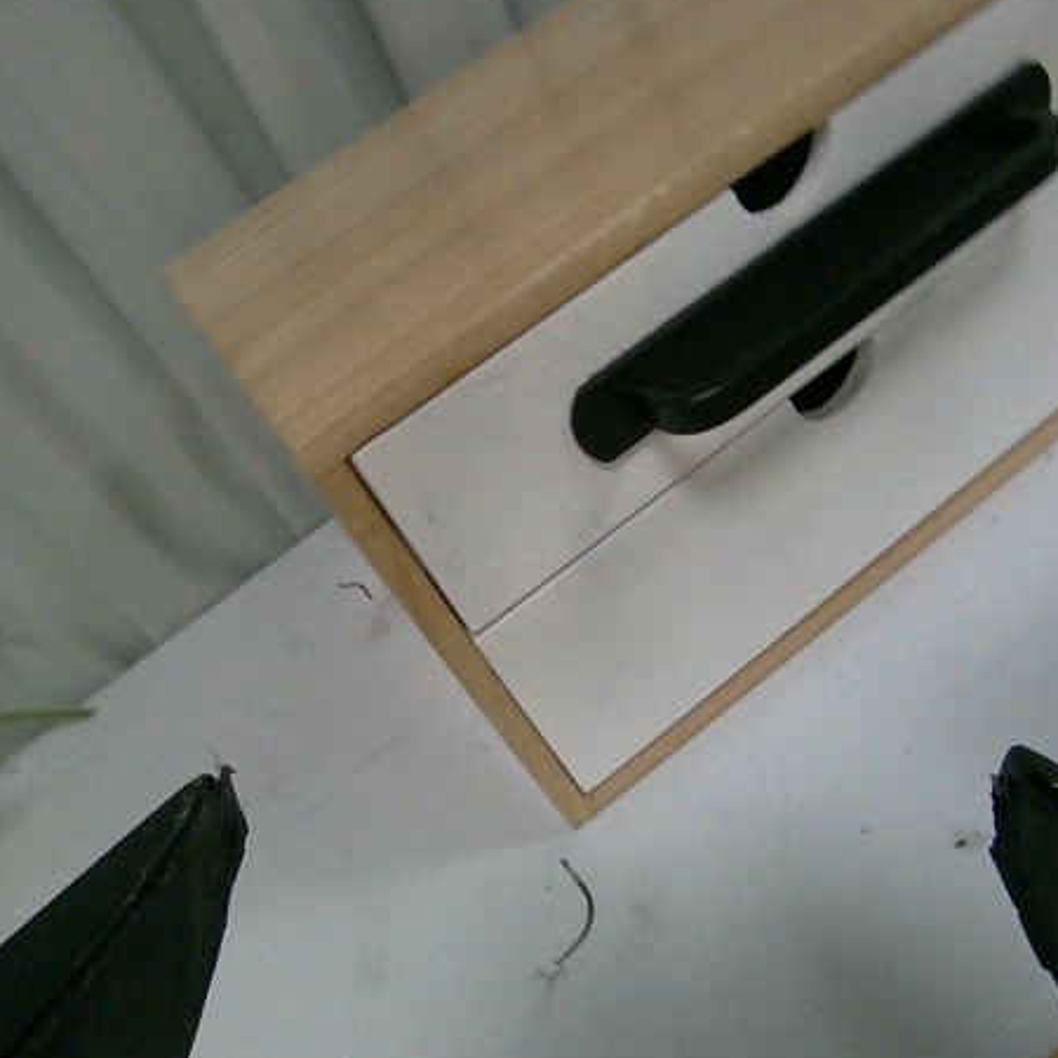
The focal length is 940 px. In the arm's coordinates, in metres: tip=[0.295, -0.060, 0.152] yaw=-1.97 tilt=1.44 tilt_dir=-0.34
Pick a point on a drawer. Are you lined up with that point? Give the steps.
Drawer: pixel (506, 478)
Where the gripper would land if lowered vertically: below the picture
Error right in the picture ≈ -0.039 m
Error up in the picture ≈ 0.174 m
Picture right, in the arm's axes = (cos(yaw), sin(yaw)) = (cos(-1.97), sin(-1.97)) = (-0.389, -0.921)
Picture up, in the arm's axes = (-sin(yaw), cos(yaw)) = (0.921, -0.389)
Move = error right × picture right + error up × picture up = -0.039 × (-0.389, -0.921) + 0.174 × (0.921, -0.389) = (0.175, -0.032) m
Goal = tip + move = (0.295, -0.060) + (0.175, -0.032) = (0.470, -0.092) m
Length of the move = √(0.175² + (-0.032)²) = 0.178 m
Lined up (within 0.02 m)? 0.178 ≥ 0.02, so no
